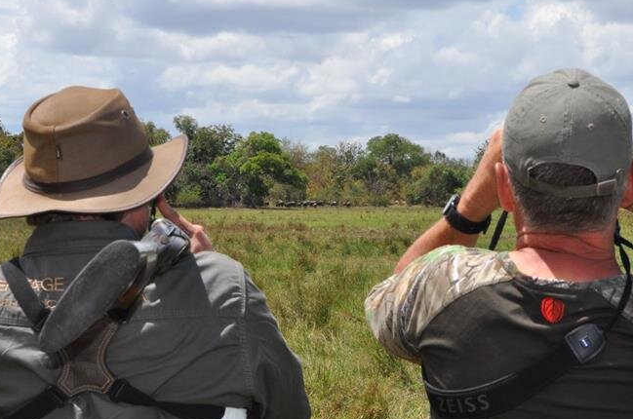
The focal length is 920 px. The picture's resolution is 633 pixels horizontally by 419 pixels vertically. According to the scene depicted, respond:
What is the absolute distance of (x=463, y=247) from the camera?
224 centimetres

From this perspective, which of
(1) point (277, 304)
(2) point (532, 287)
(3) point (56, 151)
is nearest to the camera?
(2) point (532, 287)

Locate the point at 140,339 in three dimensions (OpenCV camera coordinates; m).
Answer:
(-0.41, 0.30, 2.12)

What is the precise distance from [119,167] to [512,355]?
1.11 m

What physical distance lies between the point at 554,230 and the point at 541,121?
0.25m

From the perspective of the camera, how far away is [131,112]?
2.49m

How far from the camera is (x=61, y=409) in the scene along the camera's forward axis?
210 cm

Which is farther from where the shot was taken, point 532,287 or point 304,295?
point 304,295

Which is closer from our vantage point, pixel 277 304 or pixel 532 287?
pixel 532 287

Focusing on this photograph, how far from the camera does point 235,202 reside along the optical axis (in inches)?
3064

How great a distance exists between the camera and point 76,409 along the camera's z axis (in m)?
2.09

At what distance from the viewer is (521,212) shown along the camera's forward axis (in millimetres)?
2092

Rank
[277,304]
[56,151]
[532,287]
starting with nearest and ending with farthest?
[532,287]
[56,151]
[277,304]

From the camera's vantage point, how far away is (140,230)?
2437 mm

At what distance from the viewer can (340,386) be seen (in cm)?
583

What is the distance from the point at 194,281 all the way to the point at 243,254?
12.5 metres

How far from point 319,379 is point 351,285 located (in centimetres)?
421

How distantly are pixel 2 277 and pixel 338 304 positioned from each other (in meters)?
6.89

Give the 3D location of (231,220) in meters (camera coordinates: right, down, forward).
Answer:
(-3.18, 0.42, 34.33)

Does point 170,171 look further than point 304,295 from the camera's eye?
No

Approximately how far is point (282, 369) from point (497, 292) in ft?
1.97

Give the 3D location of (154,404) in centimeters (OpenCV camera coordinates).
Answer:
(-38, 46, 213)

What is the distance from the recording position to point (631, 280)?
1982 mm
